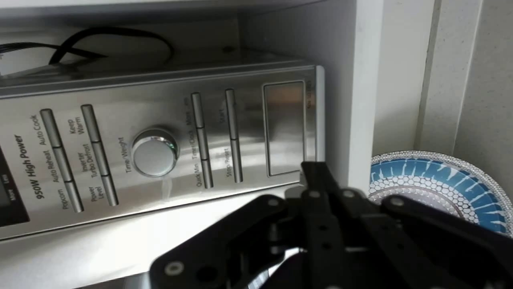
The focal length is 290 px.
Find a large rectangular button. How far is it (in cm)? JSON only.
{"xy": [285, 132], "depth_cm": 20.7}
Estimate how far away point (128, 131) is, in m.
0.18
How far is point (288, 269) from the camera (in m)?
0.09
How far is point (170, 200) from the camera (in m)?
0.20
